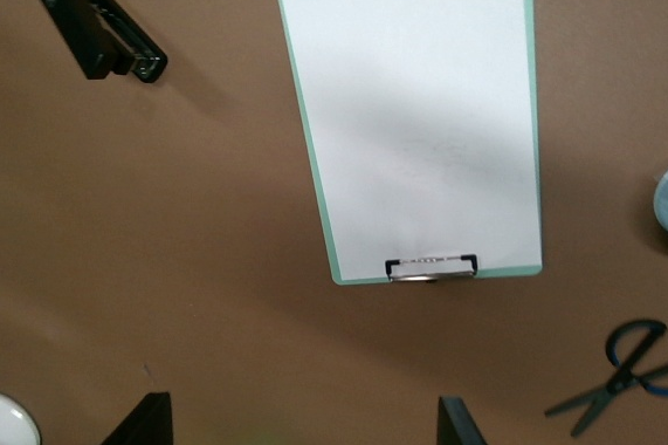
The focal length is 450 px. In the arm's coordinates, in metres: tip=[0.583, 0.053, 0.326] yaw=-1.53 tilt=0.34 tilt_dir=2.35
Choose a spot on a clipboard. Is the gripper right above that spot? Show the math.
Clipboard: at (412, 53)
Where the gripper would land: (406, 194)
Error right in the picture ≈ 0.000 m
Error up in the picture ≈ 0.133 m
Picture right, in the arm's axes = (cos(yaw), sin(yaw)) = (cos(-1.53), sin(-1.53)) = (0.041, -0.999)
Picture up, in the arm's axes = (-sin(yaw), cos(yaw)) = (0.999, 0.041)
Move = error right × picture right + error up × picture up = 0.000 × (0.041, -0.999) + 0.133 × (0.999, 0.041) = (0.133, 0.005) m
Goal = tip + move = (0.583, 0.053) + (0.133, 0.005) = (0.716, 0.058) m
Length of the move = √(0.133² + 0.005²) = 0.133 m
Lined up (within 0.02 m)? 0.133 ≥ 0.02, so no
